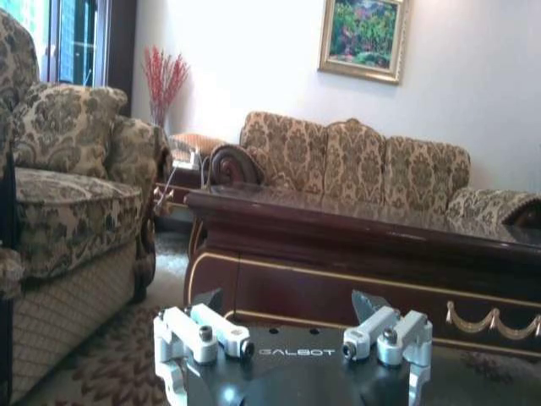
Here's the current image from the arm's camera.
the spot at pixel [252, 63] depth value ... 269cm
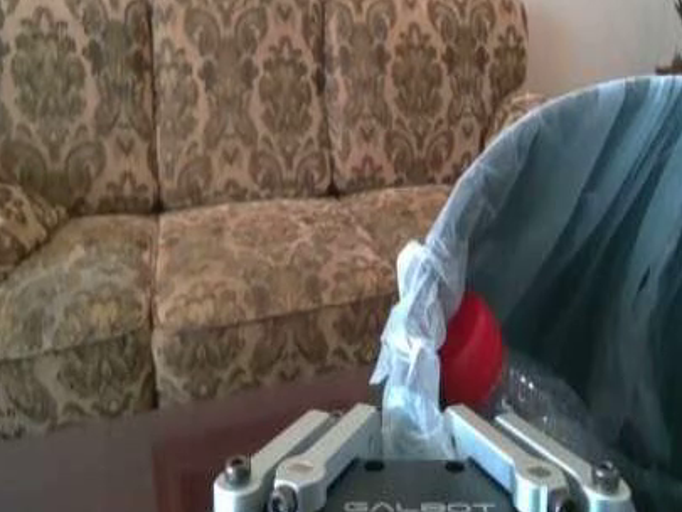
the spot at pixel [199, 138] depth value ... 167cm
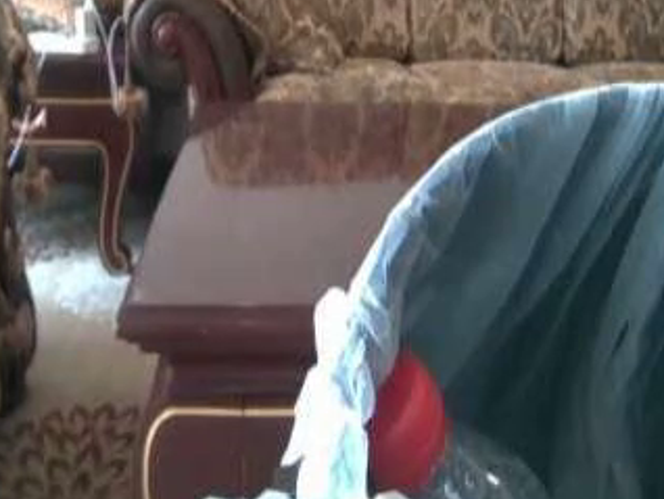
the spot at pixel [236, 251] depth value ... 80cm
